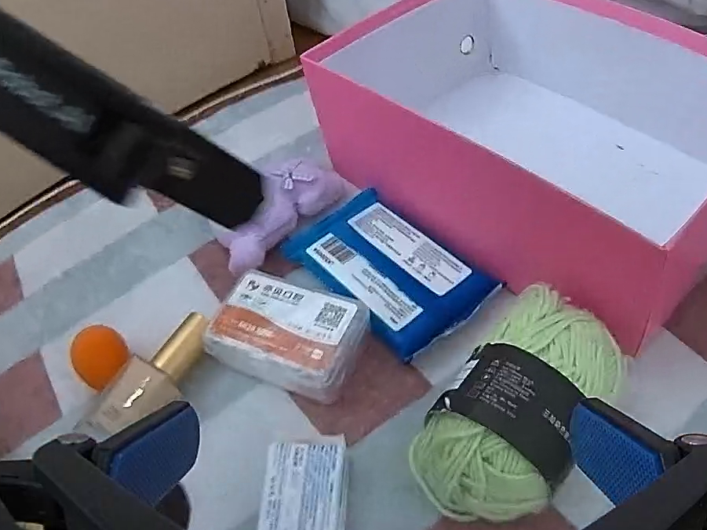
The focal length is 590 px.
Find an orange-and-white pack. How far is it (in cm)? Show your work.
Position in the image: (288, 339)
Endpoints: (266, 383), (304, 287)
Size in pixels = √((304 - 266)² + (383 - 287)²) = 103 px
Physical size ≈ 6.1 cm
Depth = focal length × physical size / size in pixels = 590 × 6.1 / 103 = 34.9 cm
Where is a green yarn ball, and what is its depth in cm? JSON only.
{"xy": [516, 404], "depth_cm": 25.6}
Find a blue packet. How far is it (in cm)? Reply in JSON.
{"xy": [390, 270], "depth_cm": 37.4}
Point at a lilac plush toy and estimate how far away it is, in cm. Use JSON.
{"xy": [296, 197], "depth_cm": 41.3}
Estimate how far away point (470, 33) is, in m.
0.491
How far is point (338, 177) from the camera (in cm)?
44.8
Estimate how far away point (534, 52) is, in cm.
48.3
